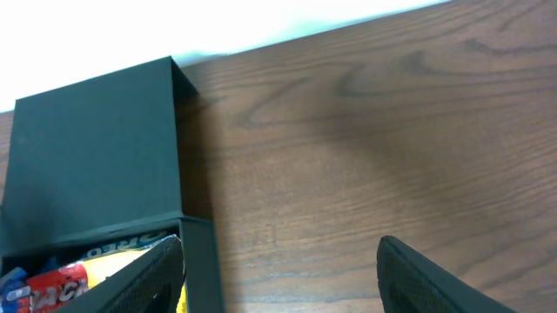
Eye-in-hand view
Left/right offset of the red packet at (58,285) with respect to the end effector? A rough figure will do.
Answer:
I'd say 9 inches to the left.
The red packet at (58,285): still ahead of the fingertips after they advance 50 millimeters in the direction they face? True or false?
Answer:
True
